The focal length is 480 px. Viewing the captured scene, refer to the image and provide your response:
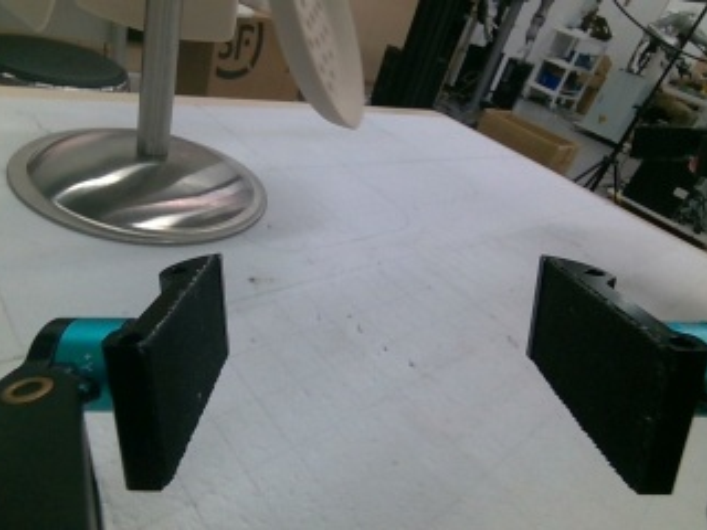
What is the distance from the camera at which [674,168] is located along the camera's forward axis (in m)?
2.700

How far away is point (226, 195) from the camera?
0.971 ft

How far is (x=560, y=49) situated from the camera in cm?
464.7

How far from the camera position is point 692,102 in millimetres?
4032

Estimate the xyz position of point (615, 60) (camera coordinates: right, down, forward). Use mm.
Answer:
(2426, -1899, 4524)

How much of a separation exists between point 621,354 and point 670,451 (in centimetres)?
1.4

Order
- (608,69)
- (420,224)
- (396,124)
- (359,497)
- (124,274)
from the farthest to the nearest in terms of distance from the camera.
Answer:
(608,69) > (396,124) > (420,224) > (124,274) > (359,497)

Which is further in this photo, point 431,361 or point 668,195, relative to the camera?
point 668,195

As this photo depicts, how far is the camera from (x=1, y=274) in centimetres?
19.3

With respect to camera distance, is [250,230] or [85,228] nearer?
[85,228]

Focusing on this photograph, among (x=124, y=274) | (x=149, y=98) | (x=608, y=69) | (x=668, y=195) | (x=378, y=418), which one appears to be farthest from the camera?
(x=608, y=69)

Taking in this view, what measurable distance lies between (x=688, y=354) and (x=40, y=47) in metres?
1.364

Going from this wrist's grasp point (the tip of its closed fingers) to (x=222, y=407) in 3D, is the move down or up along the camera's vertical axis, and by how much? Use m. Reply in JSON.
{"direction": "down", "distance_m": 0.045}

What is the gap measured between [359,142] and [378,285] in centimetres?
24.7

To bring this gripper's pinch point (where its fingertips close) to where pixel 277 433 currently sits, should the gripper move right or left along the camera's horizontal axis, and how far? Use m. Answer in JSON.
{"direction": "left", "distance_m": 0.033}

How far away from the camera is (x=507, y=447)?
205mm

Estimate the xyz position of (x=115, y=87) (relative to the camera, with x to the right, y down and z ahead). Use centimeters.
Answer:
(-53.2, -39.8, 104.6)

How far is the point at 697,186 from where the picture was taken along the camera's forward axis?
8.774ft

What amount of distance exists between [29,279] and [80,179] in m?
0.078

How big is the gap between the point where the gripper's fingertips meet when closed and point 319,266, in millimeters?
162

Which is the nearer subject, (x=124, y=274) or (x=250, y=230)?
(x=124, y=274)

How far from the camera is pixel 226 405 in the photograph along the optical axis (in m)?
0.177

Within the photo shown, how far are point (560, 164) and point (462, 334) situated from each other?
2.166 metres

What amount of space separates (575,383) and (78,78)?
3.801 feet

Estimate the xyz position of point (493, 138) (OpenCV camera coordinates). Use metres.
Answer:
(0.651, -0.592, 2.261)

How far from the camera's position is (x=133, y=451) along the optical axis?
0.210 feet

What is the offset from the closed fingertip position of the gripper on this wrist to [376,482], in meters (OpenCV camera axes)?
(0.003, 0.070, 0.057)
